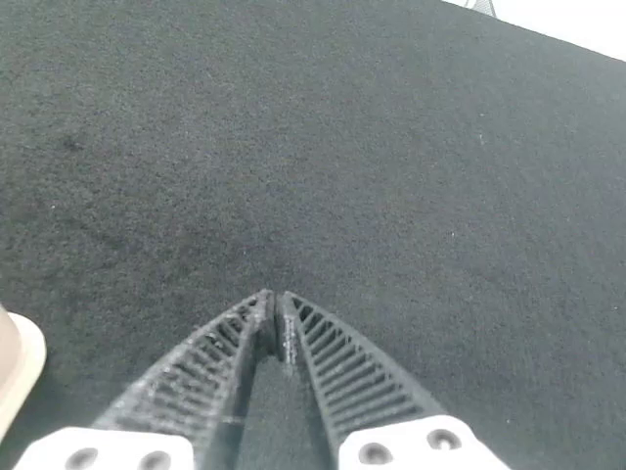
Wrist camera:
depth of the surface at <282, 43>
about 26.5 cm
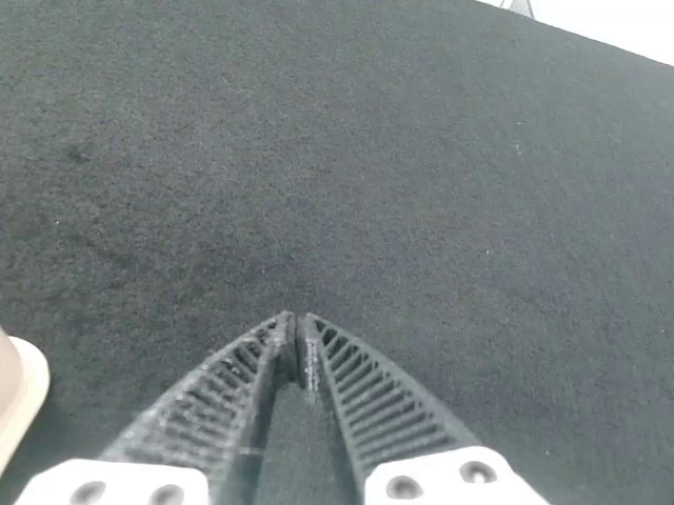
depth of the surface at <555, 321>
about 20.9 cm
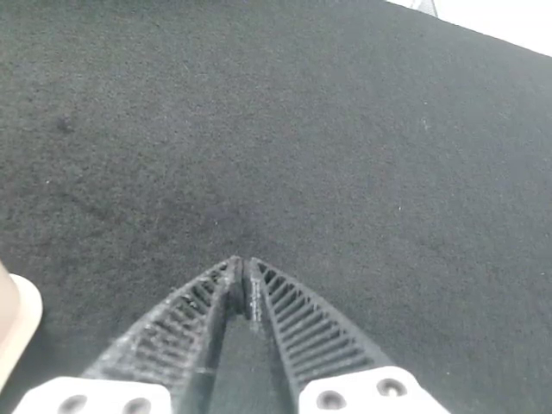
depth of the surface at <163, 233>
about 18.4 cm
